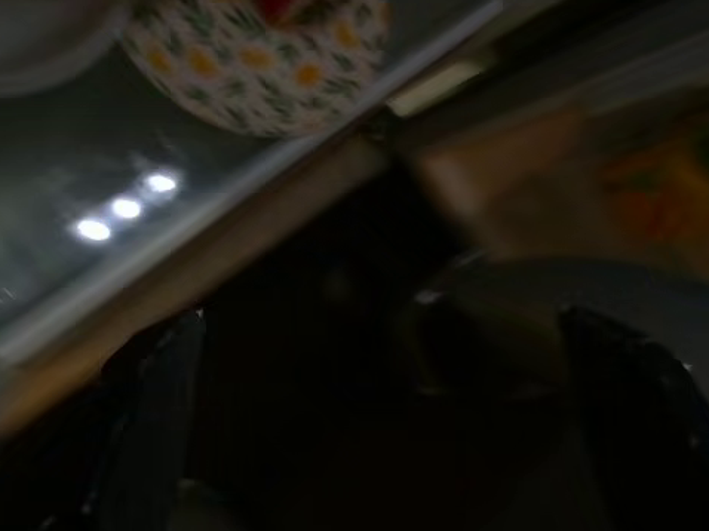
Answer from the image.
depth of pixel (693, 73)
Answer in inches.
15.5 inches
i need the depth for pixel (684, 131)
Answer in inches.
16.0 inches
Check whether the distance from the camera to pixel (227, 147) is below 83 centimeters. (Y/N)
Y
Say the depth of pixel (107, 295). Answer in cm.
33.4 centimeters
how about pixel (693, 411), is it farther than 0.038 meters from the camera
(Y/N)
Y
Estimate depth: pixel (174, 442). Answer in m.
0.092 meters
